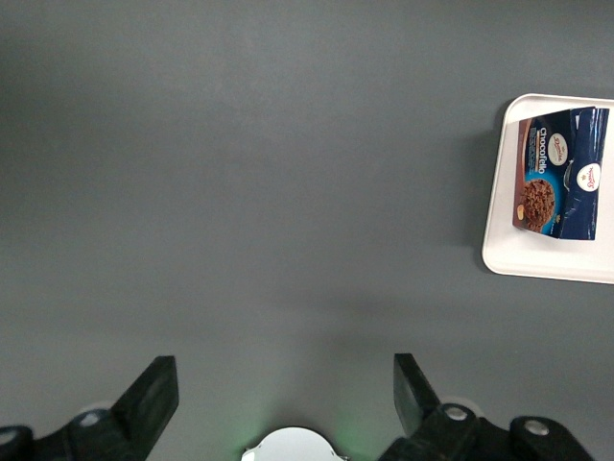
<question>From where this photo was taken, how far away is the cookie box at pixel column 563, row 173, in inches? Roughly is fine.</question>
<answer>roughly 17in</answer>
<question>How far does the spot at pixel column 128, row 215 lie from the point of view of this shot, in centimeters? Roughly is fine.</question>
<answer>roughly 58cm</answer>
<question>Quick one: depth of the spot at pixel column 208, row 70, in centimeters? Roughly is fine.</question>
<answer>roughly 53cm</answer>
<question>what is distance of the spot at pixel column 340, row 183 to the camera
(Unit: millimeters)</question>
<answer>roughly 558mm</answer>
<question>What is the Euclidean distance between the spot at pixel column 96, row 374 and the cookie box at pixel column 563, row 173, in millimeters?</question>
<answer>roughly 774mm</answer>
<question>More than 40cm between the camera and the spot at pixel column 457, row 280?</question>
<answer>yes</answer>
